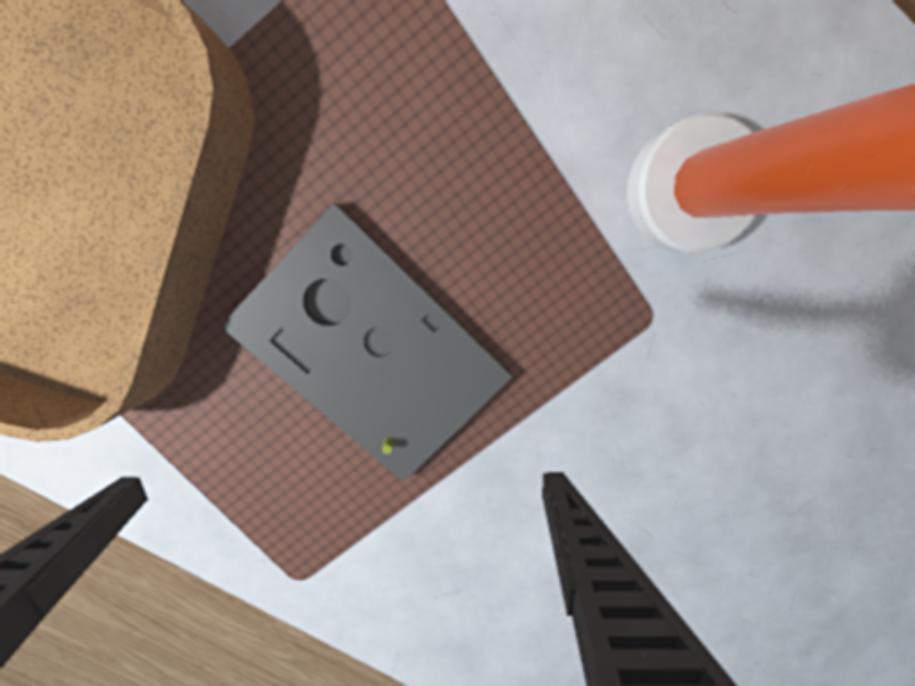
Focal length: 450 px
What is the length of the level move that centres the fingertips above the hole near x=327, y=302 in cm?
5.3
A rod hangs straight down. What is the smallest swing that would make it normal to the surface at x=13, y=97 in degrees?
0
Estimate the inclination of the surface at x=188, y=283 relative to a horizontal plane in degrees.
90
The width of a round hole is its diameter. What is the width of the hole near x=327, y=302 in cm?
3.3
